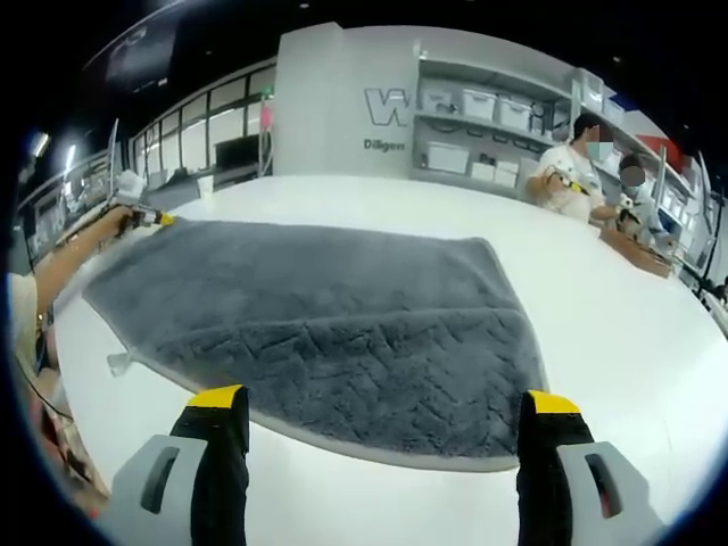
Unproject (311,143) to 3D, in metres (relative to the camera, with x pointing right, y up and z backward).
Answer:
(-0.765, 1.639, -2.391)

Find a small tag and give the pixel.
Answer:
(120, 364)

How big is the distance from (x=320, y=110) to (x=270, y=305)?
2.856 meters

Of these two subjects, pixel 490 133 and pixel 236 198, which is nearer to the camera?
pixel 236 198

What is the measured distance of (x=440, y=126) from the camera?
6.936 feet

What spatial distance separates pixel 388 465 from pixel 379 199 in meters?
0.611

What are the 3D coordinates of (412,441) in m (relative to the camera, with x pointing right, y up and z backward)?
(0.021, -0.091, -0.117)

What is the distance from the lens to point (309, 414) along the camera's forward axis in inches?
5.07

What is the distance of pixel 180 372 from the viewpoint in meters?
0.135

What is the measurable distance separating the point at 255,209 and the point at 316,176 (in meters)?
0.591

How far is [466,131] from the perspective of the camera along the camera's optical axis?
207.2 centimetres

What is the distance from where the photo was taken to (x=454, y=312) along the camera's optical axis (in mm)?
210

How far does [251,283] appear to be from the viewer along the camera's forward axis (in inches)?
9.57

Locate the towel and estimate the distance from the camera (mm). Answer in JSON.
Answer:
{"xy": [319, 307], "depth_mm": 214}

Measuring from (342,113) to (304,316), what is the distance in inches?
110.90

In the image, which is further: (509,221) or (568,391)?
(509,221)

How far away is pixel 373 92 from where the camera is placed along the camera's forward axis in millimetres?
2043

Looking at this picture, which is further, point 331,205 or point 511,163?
point 511,163

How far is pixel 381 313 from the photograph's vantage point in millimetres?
210
